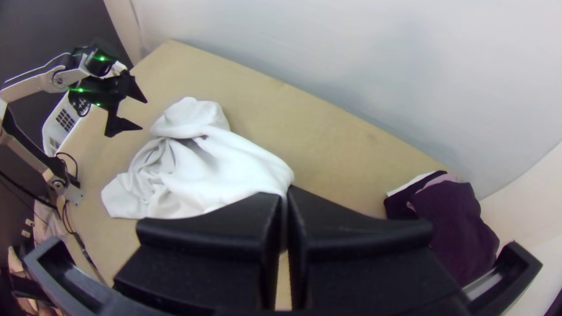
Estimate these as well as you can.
How much extra distance from the camera does the surface at (137, 55) have compared with the surface at (454, 148)? Reply in plain English. In this image, the surface at (137, 55) is behind the surface at (454, 148) by roughly 63.5 cm.
What is the depth separation between the surface at (306, 173) and the surface at (220, 15), the farther of the two? Reply in plain English. Taking the surface at (306, 173) as the reference, the surface at (220, 15) is farther away by 7.4 cm.
The surface at (224, 111) closer than 30 cm to the lens? (yes/no) No
From the viewpoint of this shot, is the surface at (412, 160) under 35 cm away? (yes/no) No
Give me the range from the camera to the surface at (302, 32). Reply in plain English. The range from the camera to the surface at (302, 32) is 47.3 cm.
Please compute the straight-line distance between the surface at (412, 160) and the surface at (220, 15). Reply in plain English. A string stretched from the surface at (412, 160) to the surface at (220, 15) would measure 71.4 cm.
The surface at (454, 148) is how far from the surface at (302, 32)? Reply in plain English. Straight-line distance, the surface at (302, 32) to the surface at (454, 148): 55.9 cm.
